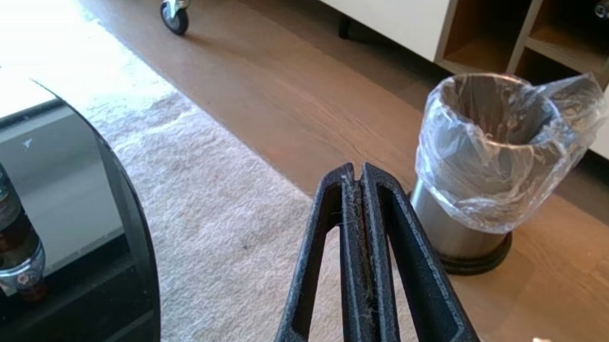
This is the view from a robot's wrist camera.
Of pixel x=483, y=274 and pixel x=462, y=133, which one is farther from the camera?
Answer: Pixel x=483, y=274
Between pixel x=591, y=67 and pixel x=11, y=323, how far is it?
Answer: Roughly 104.8 centimeters
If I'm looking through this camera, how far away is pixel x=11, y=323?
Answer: Roughly 38.3 centimeters
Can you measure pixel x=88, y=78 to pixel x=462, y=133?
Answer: Roughly 98.0 centimeters
